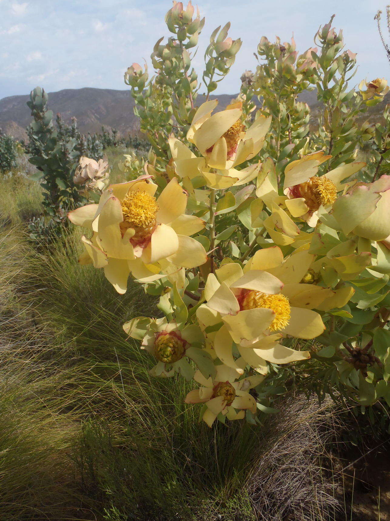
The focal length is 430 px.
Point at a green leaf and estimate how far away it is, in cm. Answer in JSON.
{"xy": [245, 212], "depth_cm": 45.7}
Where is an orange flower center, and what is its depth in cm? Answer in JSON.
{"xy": [139, 214], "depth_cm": 35.4}
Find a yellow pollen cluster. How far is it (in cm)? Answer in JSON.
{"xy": [270, 304], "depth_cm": 34.9}
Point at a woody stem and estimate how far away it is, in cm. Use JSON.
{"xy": [213, 229], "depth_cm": 46.1}
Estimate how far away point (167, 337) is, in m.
0.42
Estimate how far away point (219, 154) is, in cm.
38.0
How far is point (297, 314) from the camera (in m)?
0.36
